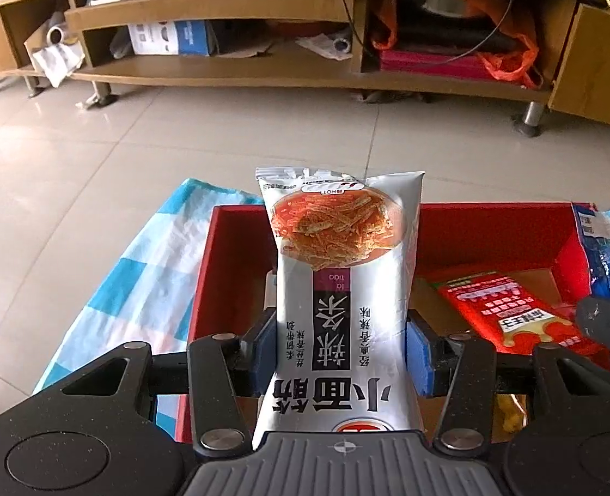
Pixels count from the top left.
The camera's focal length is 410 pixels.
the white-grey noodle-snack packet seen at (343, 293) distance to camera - 5.5 inches
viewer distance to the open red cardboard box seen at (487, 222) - 10.4 inches
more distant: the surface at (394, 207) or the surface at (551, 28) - the surface at (551, 28)
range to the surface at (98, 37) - 33.1 inches
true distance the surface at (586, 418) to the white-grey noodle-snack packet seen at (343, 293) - 3.7 inches
